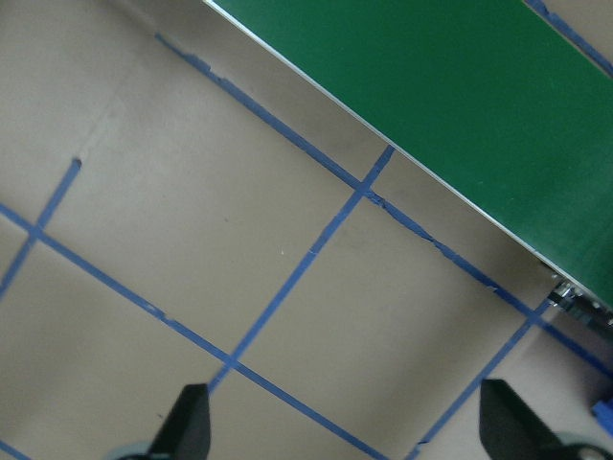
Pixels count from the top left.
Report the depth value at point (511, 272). 0.48 m
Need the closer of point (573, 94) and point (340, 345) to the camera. Point (573, 94)
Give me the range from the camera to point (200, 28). 0.42 m
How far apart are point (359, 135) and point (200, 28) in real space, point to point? 0.18 m
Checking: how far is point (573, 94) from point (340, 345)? 0.33 m
